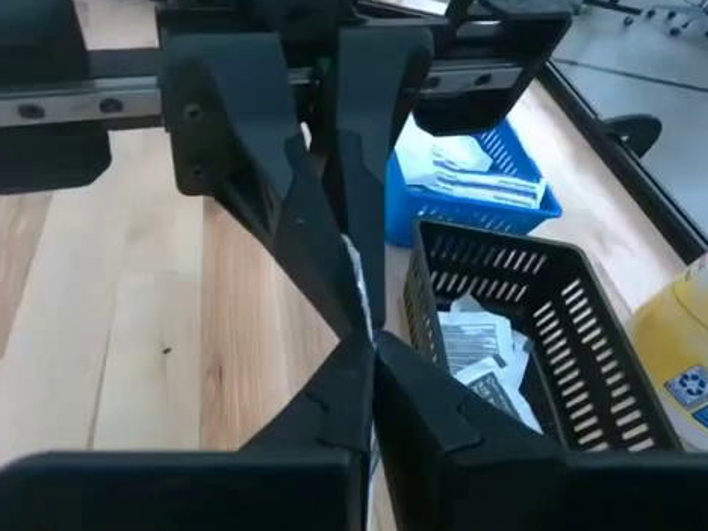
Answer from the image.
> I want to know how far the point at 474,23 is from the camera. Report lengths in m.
0.156
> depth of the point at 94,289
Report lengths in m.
0.245
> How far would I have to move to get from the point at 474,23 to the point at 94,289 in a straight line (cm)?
21.3
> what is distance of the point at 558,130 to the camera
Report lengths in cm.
53.7
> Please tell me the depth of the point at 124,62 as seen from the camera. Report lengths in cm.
12.7
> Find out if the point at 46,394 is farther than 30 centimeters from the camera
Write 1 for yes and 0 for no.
0
